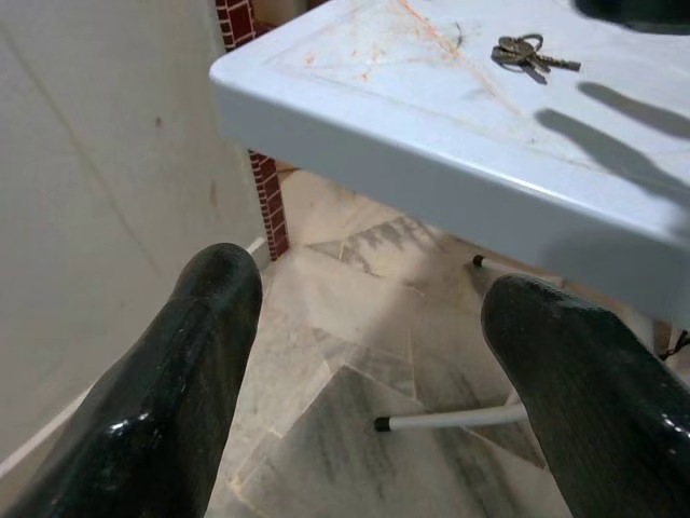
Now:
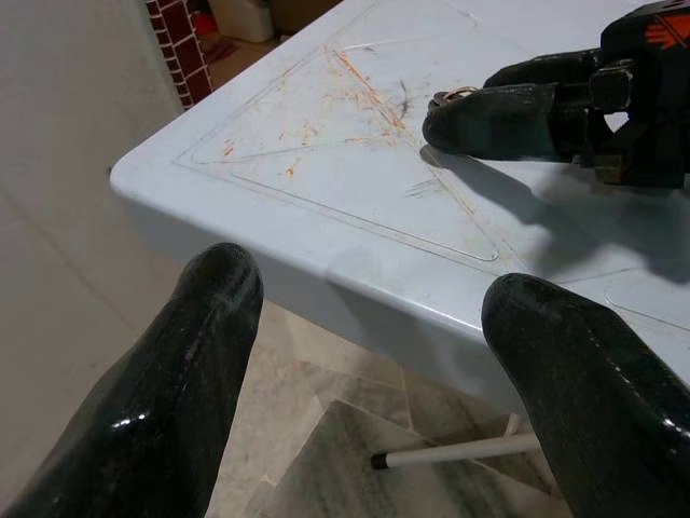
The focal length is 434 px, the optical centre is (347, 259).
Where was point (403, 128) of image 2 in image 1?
[458, 55]
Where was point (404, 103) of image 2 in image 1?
[459, 38]
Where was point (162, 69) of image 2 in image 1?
[215, 30]
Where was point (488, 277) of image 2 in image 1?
[530, 153]
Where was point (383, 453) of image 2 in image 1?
[386, 417]
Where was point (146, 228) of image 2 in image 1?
[236, 116]
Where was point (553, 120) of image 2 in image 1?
moved
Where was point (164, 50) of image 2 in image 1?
[219, 12]
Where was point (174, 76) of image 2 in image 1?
[225, 38]
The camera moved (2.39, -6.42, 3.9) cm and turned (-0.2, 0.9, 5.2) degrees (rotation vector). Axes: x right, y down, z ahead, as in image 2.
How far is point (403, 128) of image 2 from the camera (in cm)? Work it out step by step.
In image 1: (458, 55)
Lens distortion: small
Without the rotation = (458, 55) rotated by (0.2, -0.9, -5.2) degrees = (432, 45)
Parallax in y = 45 - 128 = -83 px
Pixels from centre = 45 - 259 = -214 px
Depth = (focal length * move down - pixels from centre * move ahead) / parallax = (434 * (-6.42) - (-214) * 3.9) / (-83) = (-2786.28 - (-834.6)) / (-83) = -1951.68 / (-83) = 23.5 cm
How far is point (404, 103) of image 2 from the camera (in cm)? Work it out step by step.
In image 1: (459, 38)
Lens distortion: small
Without the rotation = (459, 38) rotated by (0.2, -0.9, -5.2) degrees = (431, 28)
Parallax in y = 28 - 103 = -75 px
Pixels from centre = 28 - 259 = -231 px
Depth = (focal length * move down - pixels from centre * move ahead) / parallax = (434 * (-6.42) - (-231) * 3.9) / (-75) = (-2786.28 - (-900.9)) / (-75) = -1885.38 / (-75) = 25.1 cm
